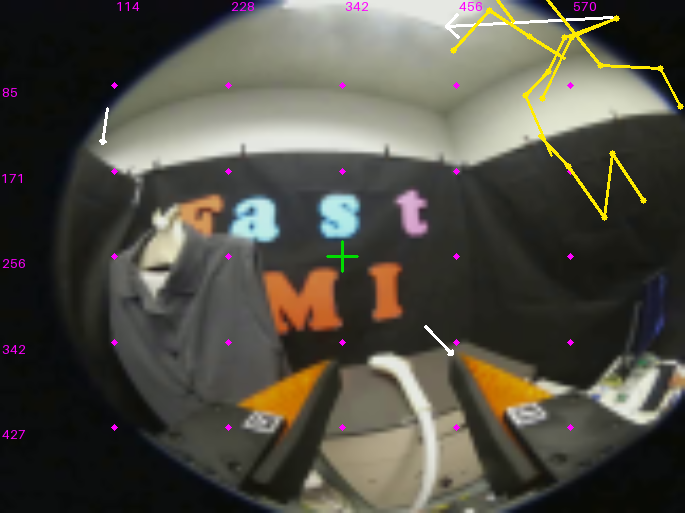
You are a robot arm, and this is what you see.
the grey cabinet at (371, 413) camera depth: 13.9 inches
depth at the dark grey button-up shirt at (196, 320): 15.2 inches
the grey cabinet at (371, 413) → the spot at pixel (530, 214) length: 51.7 inches
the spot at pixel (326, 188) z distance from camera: 48.2 inches
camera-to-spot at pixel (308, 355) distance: 41.5 inches
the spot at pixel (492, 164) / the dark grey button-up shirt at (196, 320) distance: 68.5 inches
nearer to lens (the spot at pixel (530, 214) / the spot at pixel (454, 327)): the spot at pixel (530, 214)
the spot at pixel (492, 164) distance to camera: 47.7 inches
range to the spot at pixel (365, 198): 49.9 inches
